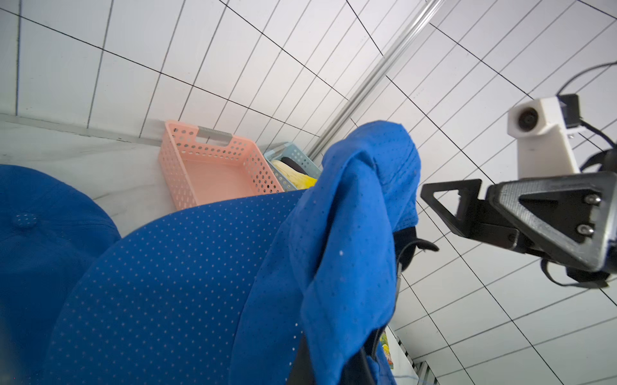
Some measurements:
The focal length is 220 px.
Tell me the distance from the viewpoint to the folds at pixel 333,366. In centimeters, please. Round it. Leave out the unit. 6
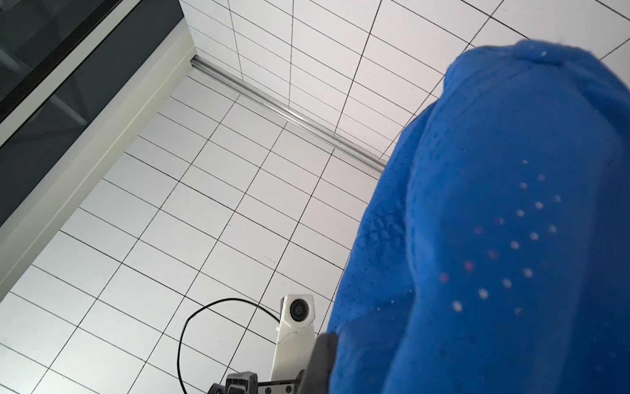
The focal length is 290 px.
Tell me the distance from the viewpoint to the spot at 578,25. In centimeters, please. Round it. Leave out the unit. 35
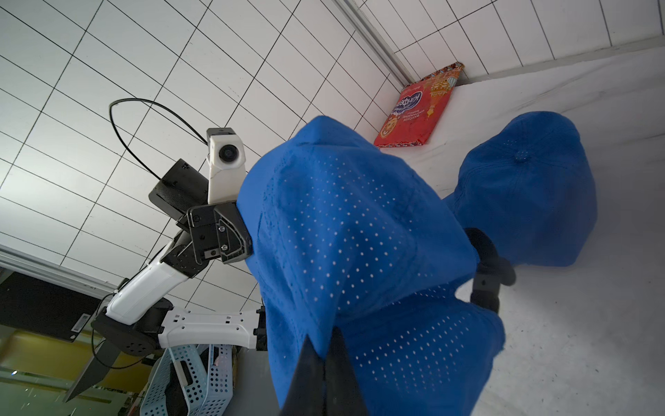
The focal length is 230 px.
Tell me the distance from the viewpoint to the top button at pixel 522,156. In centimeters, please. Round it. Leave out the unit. 31
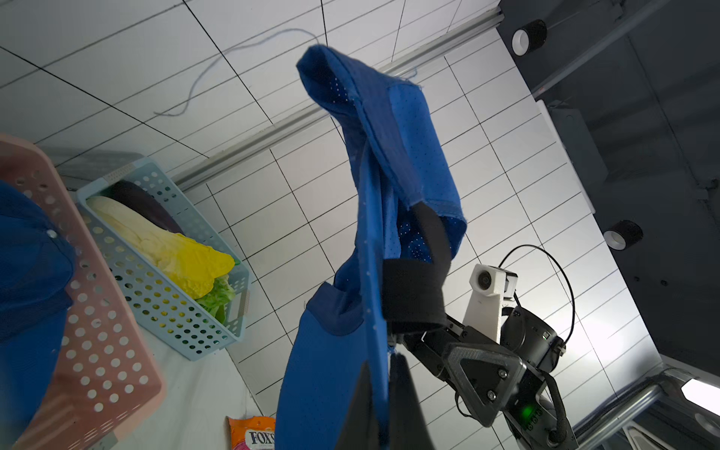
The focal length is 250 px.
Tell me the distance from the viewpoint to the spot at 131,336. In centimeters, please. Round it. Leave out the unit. 26
